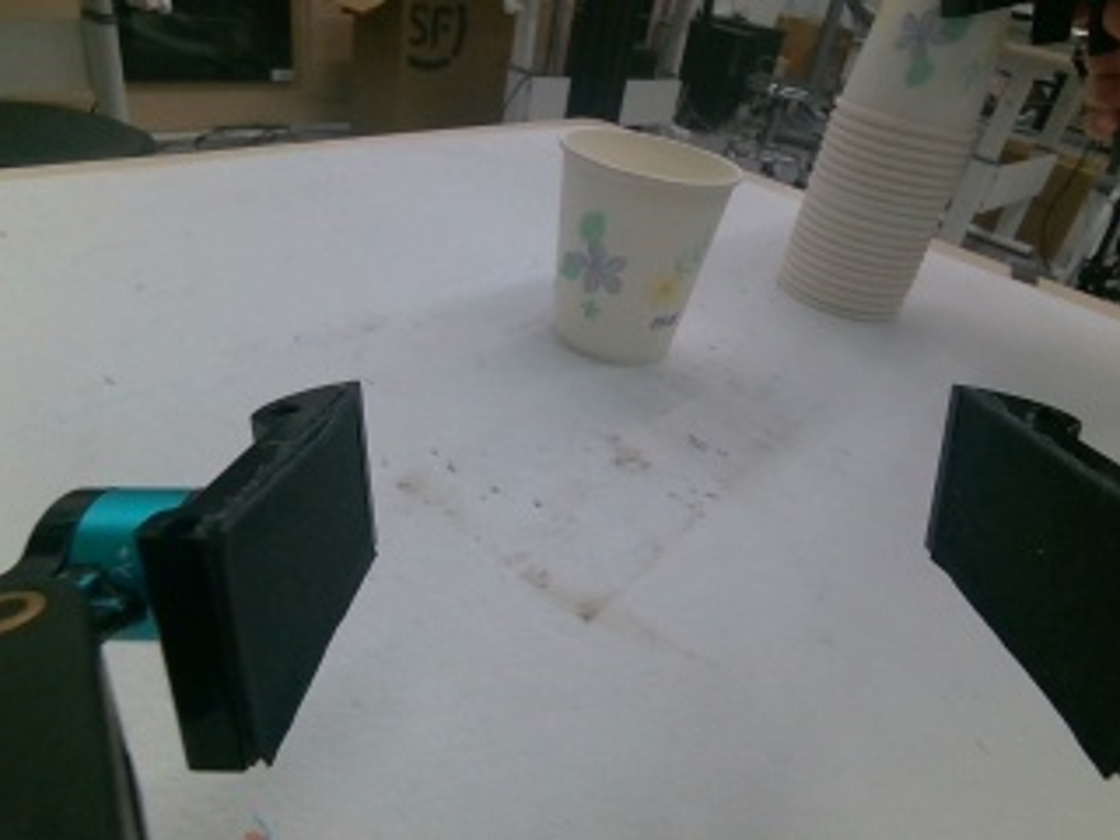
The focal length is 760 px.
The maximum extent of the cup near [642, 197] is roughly 0.1m.
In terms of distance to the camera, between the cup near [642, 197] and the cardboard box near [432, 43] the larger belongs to the cardboard box.
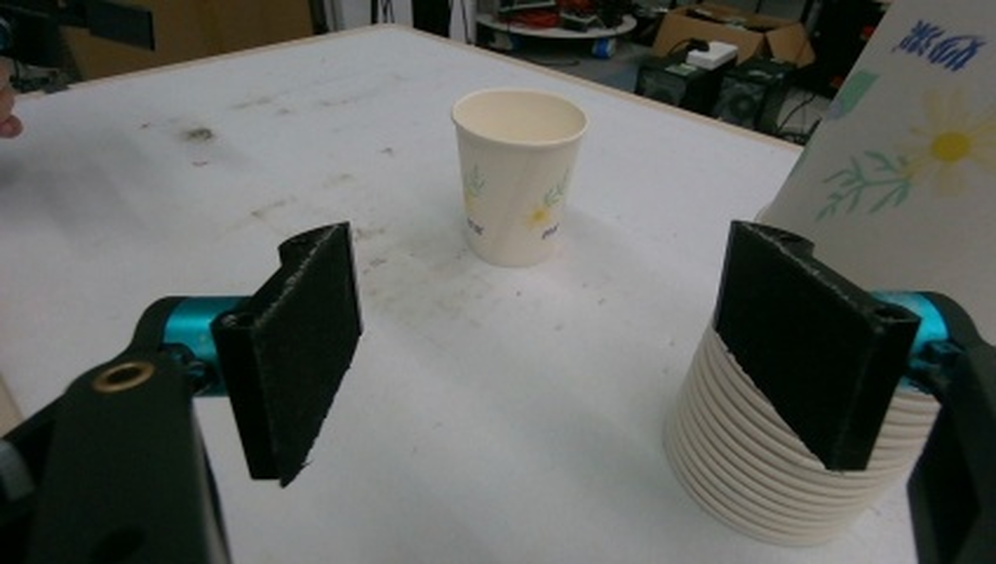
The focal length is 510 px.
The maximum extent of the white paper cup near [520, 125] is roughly 0.1m.
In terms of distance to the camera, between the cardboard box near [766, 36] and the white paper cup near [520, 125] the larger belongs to the cardboard box.
